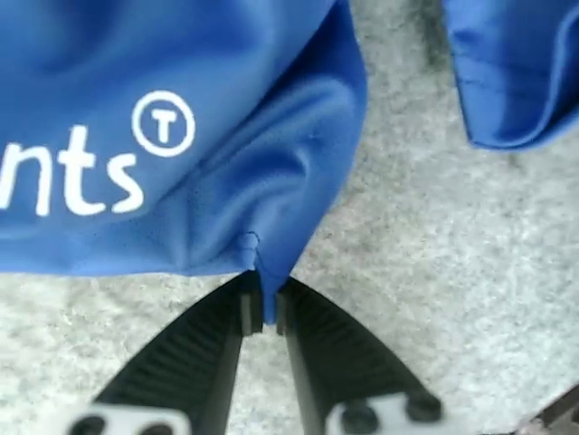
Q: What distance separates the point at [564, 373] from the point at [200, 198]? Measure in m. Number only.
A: 0.176
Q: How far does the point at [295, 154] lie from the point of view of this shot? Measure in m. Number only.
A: 0.116
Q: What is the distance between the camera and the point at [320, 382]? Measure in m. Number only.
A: 0.088
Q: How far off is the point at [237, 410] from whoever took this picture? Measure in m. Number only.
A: 0.187
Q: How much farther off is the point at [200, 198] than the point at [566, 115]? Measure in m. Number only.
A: 0.042
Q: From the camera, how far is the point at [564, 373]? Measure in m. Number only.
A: 0.180
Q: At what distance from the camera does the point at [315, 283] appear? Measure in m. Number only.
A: 0.154
